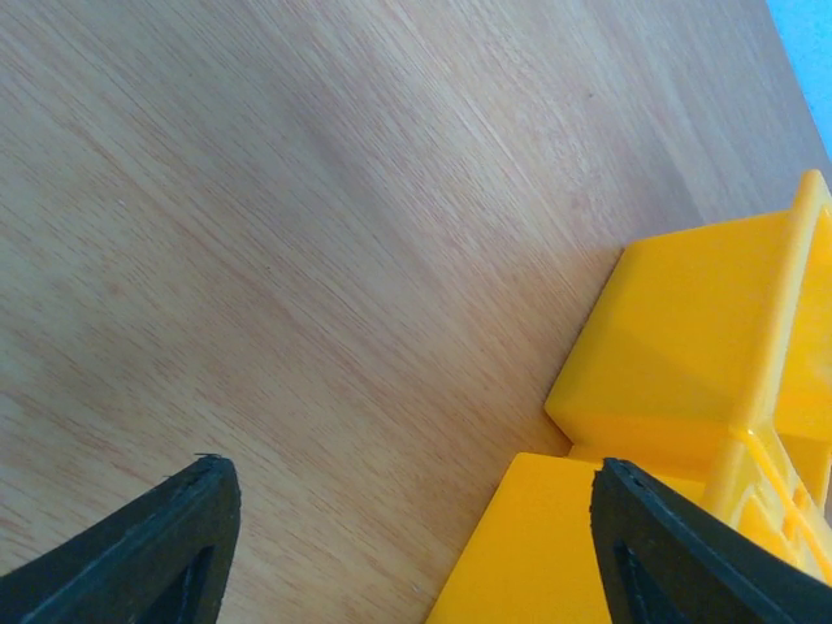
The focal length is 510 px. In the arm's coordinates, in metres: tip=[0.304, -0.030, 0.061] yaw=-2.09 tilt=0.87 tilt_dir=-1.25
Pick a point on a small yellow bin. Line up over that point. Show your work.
Small yellow bin: at (694, 377)
Spot straight below the gripper: (291, 454)
Gap right in the picture ≈ 0.101 m
Gap up in the picture ≈ 0.023 m
Picture right, in the arm's axes = (cos(yaw), sin(yaw)) = (cos(-2.09), sin(-2.09)) = (-0.496, -0.868)
Picture up, in the arm's axes = (-sin(yaw), cos(yaw)) = (0.868, -0.496)
Move = gap right * picture right + gap up * picture up = 0.101 * (-0.496, -0.868) + 0.023 * (0.868, -0.496) = (-0.030, -0.099) m
New position = tip + move = (0.304, -0.030) + (-0.030, -0.099) = (0.274, -0.129) m
Distance to move = sqrt((-0.030)^2 + (-0.099)^2) = 0.103 m
Lined up to begin with (within 0.02 m)? 0.103 >= 0.02, so no
